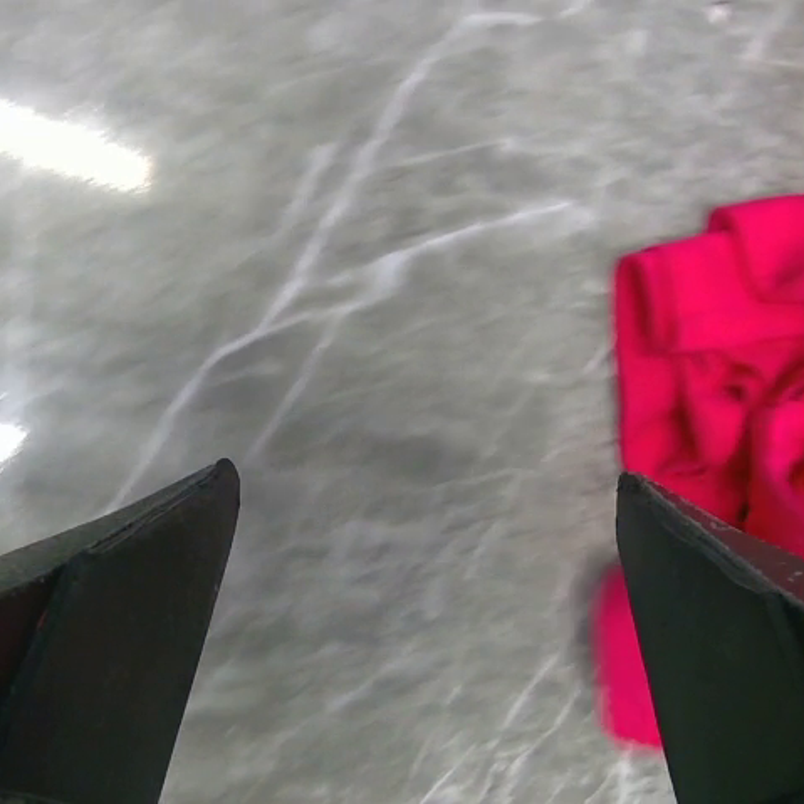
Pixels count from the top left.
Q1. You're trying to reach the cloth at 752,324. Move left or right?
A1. Pretty sure it's right.

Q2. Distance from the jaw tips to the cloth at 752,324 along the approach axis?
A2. That'd be 12.5 cm.

